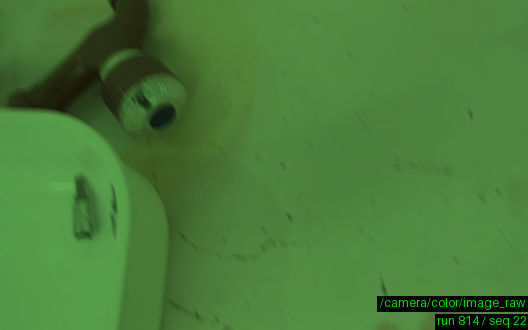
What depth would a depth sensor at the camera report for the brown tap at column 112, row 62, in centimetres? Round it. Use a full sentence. As far as I can tell, the brown tap at column 112, row 62 is 25 centimetres from the camera.
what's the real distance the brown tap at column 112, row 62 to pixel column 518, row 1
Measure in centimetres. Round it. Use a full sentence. The distance from the brown tap at column 112, row 62 to pixel column 518, row 1 is 23 centimetres.
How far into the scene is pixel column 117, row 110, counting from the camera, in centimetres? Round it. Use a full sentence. Along the camera's viewing axis, pixel column 117, row 110 is 24 centimetres out.
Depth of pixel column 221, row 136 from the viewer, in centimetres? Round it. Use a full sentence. In this image, the depth of pixel column 221, row 136 is roughly 26 centimetres.
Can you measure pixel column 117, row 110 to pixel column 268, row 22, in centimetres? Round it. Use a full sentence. Going straight from pixel column 117, row 110 to pixel column 268, row 22 covers 10 centimetres.
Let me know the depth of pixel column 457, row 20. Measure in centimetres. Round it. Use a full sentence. Pixel column 457, row 20 appears at a camera distance of 24 centimetres.
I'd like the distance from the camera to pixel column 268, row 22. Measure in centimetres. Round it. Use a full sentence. The z-distance from the camera to pixel column 268, row 22 is 27 centimetres.
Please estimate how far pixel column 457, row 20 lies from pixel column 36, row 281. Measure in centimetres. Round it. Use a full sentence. Pixel column 36, row 281 lies at a distance from pixel column 457, row 20 of about 28 centimetres.
